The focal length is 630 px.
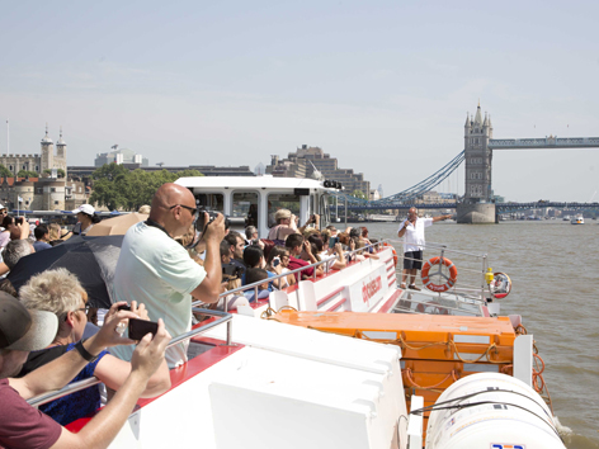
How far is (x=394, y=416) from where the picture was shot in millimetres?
3701

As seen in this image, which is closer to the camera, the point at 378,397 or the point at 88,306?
the point at 378,397

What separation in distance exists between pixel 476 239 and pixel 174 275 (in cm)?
5455

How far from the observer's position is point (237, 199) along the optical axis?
34.6 ft

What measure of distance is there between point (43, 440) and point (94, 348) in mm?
425

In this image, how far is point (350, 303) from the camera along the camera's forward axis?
7933 mm

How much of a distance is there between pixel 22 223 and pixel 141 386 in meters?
5.99

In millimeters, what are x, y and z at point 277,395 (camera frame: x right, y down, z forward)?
(-102, 791, 2907)

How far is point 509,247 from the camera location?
41.0 m

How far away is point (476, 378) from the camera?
417cm

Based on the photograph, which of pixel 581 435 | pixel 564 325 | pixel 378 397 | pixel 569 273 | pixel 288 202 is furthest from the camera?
pixel 569 273

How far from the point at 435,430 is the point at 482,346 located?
1.22 m

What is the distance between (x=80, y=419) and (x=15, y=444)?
26.4 inches

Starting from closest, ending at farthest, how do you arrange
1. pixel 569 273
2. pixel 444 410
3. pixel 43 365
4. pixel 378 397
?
pixel 43 365
pixel 378 397
pixel 444 410
pixel 569 273

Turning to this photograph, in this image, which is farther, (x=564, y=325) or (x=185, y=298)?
(x=564, y=325)

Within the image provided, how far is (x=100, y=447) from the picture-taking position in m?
1.93

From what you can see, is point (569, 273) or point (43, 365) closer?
point (43, 365)

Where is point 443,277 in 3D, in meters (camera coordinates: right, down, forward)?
(2.50, 0.91, 10.80)

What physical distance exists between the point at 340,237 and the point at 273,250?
4.21 m

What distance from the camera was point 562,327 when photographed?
1269 centimetres

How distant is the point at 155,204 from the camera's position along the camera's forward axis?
9.65 ft

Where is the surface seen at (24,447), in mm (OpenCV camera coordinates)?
(-749, 608, 1733)

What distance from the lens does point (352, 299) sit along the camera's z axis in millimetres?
8006
